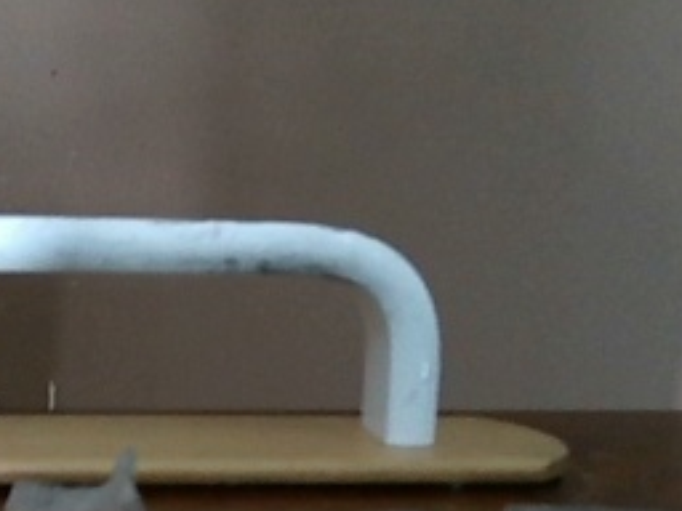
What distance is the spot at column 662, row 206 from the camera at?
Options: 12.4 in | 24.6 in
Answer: 12.4 in
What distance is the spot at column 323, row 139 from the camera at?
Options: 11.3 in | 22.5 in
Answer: 11.3 in
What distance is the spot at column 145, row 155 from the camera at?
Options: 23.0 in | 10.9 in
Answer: 10.9 in
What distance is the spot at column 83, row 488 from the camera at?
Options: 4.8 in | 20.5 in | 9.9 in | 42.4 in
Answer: 4.8 in
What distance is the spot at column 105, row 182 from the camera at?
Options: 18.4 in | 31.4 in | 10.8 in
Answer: 10.8 in
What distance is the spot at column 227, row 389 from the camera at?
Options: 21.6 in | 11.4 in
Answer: 11.4 in
